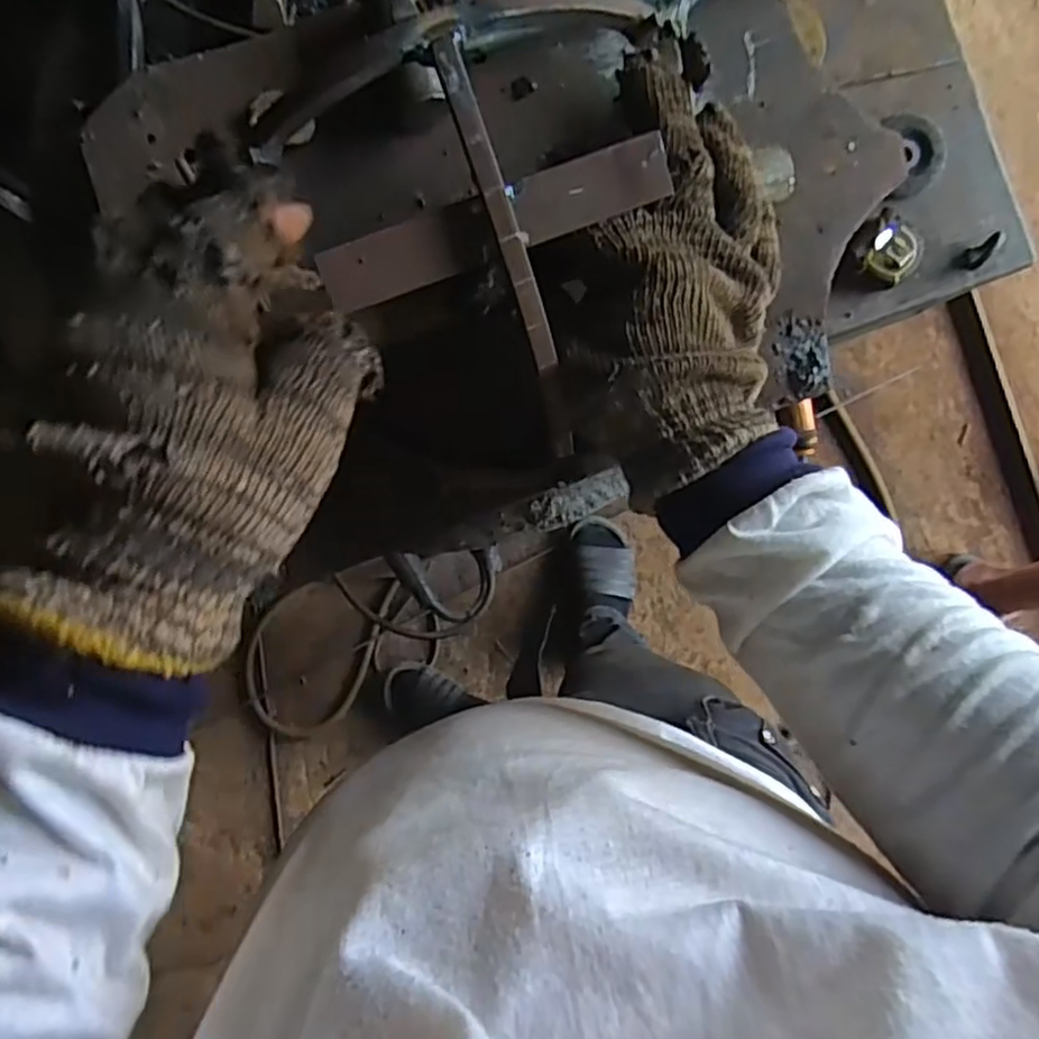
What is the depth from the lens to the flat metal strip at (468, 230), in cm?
31.2
